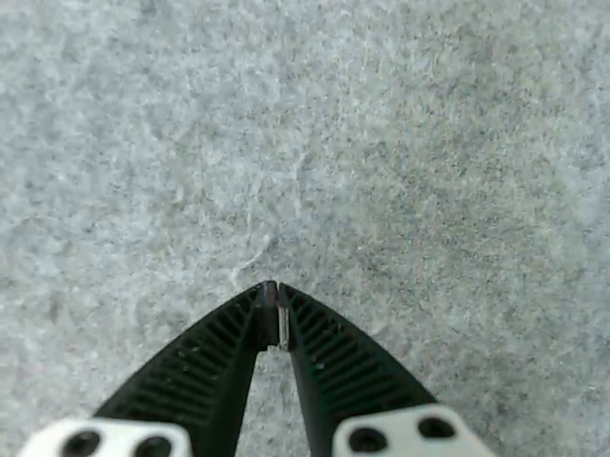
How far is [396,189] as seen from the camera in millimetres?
144

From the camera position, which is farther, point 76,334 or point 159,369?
point 76,334

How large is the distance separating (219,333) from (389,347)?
0.064 m

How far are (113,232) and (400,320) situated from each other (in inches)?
3.79

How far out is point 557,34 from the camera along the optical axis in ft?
0.492

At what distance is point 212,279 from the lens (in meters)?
0.137

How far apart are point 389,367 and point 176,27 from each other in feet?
0.383

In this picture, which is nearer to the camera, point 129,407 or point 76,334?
point 129,407

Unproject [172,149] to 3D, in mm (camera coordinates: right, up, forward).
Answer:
(-38, 23, 136)

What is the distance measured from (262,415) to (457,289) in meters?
0.076

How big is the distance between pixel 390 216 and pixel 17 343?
12.2 centimetres

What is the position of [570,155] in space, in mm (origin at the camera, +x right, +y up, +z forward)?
(96, 24, 150)

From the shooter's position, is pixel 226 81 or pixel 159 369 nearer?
pixel 159 369

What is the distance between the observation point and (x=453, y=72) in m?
0.146

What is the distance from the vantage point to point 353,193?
14.2cm

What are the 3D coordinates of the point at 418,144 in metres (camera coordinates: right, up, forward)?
(0.042, 0.026, 0.145)

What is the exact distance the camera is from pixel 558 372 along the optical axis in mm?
150

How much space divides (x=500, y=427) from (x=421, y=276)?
0.194 feet

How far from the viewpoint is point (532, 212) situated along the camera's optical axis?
149 mm

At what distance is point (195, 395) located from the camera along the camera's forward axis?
86 mm

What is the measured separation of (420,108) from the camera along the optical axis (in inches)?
5.70
